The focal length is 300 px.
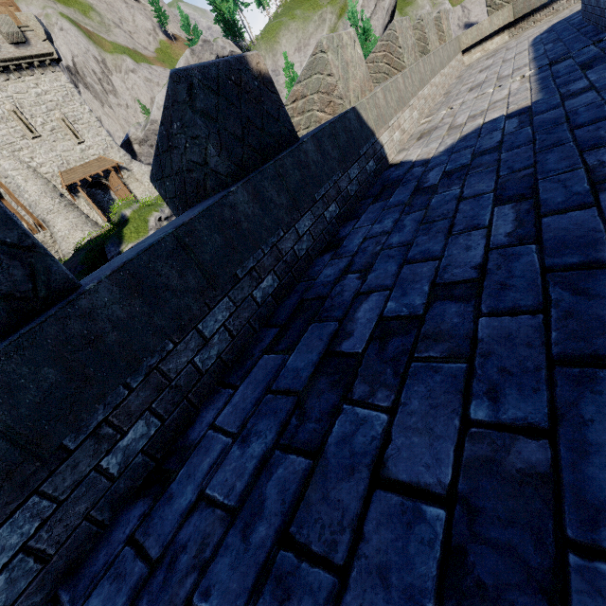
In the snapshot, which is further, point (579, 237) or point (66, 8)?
point (66, 8)

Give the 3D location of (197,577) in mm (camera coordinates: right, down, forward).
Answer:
(-429, 1114, 1231)

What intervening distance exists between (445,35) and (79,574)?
15741mm

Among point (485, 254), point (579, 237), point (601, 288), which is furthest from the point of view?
point (485, 254)

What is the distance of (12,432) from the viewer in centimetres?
141

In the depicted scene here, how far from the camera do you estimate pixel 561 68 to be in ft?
15.4

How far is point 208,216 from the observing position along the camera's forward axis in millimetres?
2314

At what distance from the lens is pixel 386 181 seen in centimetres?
438

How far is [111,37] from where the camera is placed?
5256 centimetres

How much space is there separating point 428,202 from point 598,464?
2721mm

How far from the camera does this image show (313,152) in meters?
3.46

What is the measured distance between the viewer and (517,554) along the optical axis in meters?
0.86

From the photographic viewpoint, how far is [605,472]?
889mm

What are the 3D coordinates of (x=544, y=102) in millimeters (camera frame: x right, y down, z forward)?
(3019, -2499, 3781)

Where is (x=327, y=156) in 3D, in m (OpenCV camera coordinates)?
(0.29, -1.77, 3.66)

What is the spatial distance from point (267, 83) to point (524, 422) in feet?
12.6

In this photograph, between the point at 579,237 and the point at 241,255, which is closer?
the point at 579,237

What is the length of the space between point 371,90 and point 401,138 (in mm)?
1004

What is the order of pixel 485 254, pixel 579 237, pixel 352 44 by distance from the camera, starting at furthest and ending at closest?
pixel 352 44 > pixel 485 254 > pixel 579 237

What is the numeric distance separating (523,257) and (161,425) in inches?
95.8

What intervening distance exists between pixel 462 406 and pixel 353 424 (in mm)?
477

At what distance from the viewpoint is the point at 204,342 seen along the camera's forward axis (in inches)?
87.0
